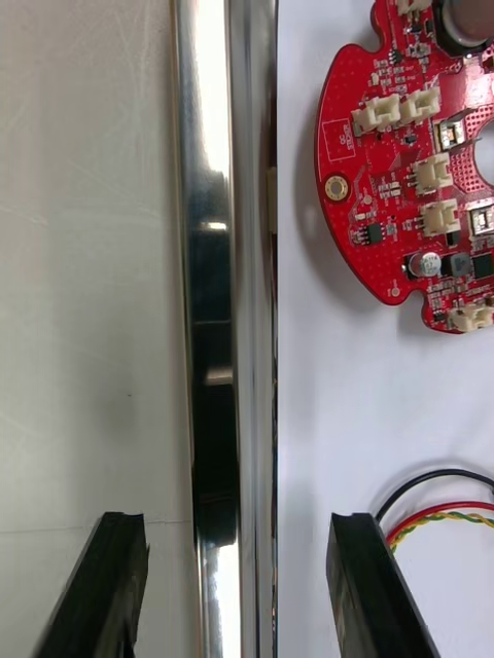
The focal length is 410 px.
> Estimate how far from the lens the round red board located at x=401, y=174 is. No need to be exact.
around 11 cm
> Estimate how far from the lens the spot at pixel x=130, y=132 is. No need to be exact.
around 11 cm
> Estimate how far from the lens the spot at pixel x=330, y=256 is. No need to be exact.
around 12 cm
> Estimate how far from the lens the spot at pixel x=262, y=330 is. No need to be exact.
around 12 cm
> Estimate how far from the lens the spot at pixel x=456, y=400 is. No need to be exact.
around 13 cm
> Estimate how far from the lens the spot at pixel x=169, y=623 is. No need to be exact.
around 14 cm
